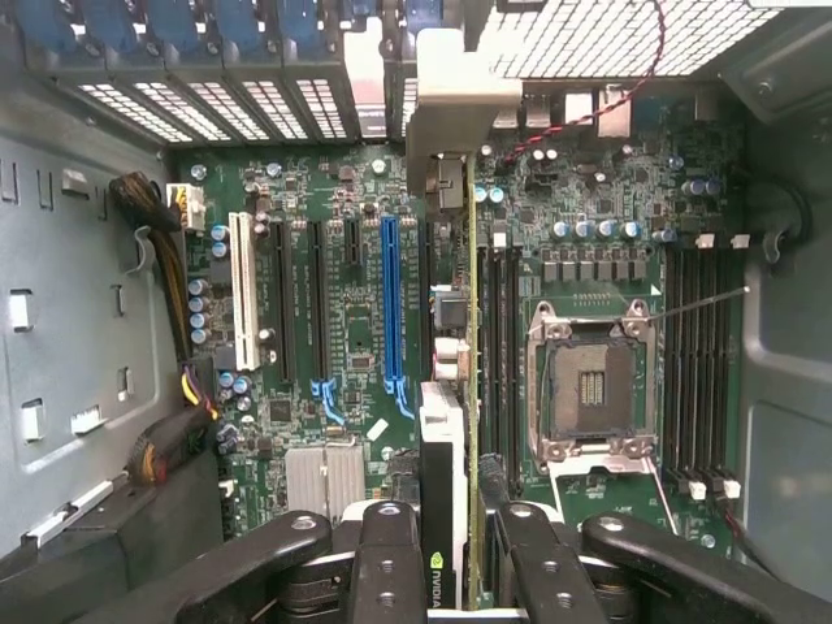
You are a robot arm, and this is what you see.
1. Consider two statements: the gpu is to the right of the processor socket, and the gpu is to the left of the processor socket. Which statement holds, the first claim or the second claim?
the second claim
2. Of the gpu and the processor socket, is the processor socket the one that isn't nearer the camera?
yes
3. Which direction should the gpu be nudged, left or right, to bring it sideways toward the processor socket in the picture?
right
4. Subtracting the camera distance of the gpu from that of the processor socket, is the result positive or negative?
positive
